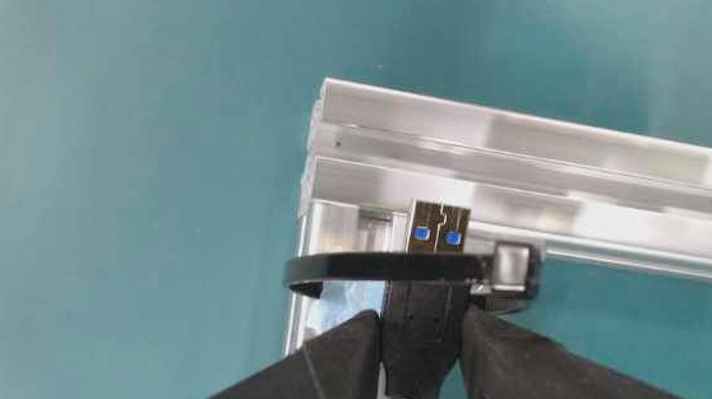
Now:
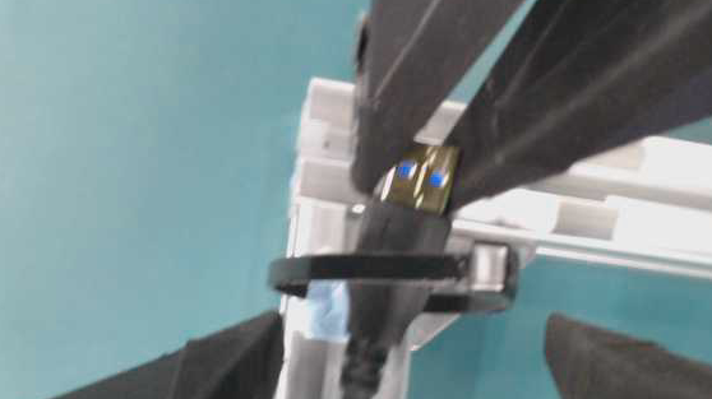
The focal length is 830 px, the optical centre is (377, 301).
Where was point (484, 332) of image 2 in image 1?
hidden
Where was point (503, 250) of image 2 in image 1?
[525, 251]
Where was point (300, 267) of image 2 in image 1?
[318, 266]
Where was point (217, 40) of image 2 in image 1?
[227, 38]
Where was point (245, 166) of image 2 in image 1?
[255, 165]
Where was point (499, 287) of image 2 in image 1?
[521, 288]
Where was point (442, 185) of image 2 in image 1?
moved
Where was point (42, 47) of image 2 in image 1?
[52, 45]
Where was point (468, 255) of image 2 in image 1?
[492, 256]
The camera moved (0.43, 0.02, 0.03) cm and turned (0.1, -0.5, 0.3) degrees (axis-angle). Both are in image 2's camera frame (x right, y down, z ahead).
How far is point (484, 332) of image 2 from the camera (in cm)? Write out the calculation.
Same point in image 1: hidden, so can't triangulate
Depth by eye ≈ 22.5 cm
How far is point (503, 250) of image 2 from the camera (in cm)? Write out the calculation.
Same point in image 1: (525, 251)
Lens distortion: small
Without the rotation = (525, 251) rotated by (-0.1, 0.5, -0.3) degrees = (532, 252)
Parallax in x = 532 − 503 = 29 px
Pixels from centre = 532 − 377 = 155 px
Depth = (focal length × move right − pixels from centre × move ahead) ÷ parallax = (830 × 0.43 − 155 × 0.03) ÷ 29 = (356.9 − 4.65) ÷ 29 = 352.25 ÷ 29 = 12.1 cm
